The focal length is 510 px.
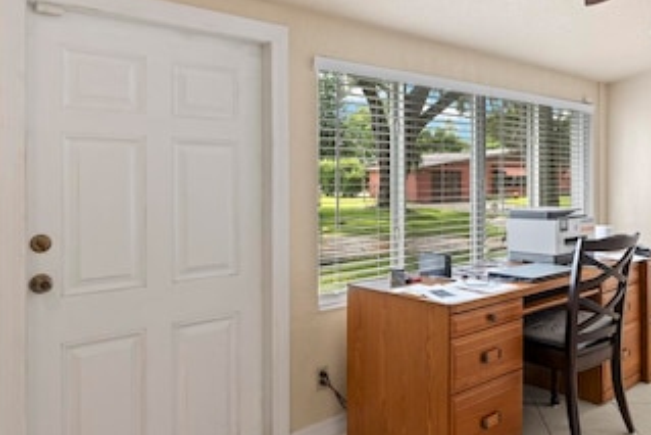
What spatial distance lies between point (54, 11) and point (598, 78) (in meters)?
3.73

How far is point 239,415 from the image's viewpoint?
255 centimetres

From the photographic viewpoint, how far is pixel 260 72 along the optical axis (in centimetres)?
251

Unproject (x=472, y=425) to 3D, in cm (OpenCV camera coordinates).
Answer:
(64, 88, 213)

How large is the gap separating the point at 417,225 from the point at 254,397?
1.23 meters

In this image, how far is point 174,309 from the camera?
2.39 metres

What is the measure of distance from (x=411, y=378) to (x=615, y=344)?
1068 mm

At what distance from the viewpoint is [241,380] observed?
2.54 meters

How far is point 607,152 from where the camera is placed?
408cm

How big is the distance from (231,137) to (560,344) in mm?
1775

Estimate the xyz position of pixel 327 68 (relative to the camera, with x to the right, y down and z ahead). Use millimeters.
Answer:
(42, -751, 2602)

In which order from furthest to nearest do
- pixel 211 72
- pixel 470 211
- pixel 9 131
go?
pixel 470 211
pixel 211 72
pixel 9 131

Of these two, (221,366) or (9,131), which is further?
(221,366)

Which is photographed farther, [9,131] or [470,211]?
[470,211]

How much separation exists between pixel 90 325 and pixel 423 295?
129 centimetres

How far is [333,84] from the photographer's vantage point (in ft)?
8.74

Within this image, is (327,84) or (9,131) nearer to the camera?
(9,131)

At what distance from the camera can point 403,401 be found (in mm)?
2262

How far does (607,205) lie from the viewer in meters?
4.11

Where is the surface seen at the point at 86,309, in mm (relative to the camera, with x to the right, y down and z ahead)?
(-853, 338, 2235)

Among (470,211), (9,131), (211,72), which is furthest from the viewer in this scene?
(470,211)

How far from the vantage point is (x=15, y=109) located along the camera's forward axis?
2.01 m

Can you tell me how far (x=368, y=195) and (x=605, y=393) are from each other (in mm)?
1759
